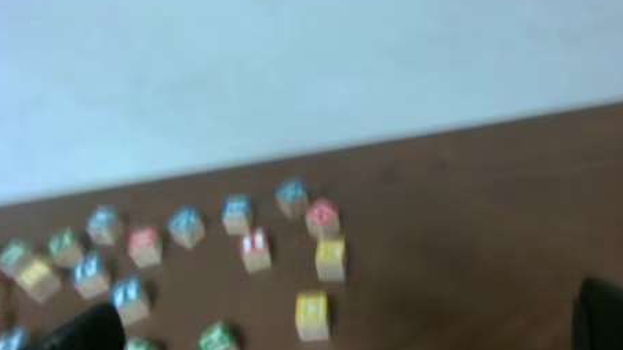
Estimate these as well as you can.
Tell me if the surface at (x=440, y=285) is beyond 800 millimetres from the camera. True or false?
False.
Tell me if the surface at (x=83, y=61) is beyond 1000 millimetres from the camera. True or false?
False.
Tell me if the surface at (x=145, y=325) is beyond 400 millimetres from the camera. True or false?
True.
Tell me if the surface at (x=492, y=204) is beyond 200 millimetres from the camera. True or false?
True.
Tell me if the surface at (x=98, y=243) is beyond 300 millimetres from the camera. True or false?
True.
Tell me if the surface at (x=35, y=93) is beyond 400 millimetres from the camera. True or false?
True.
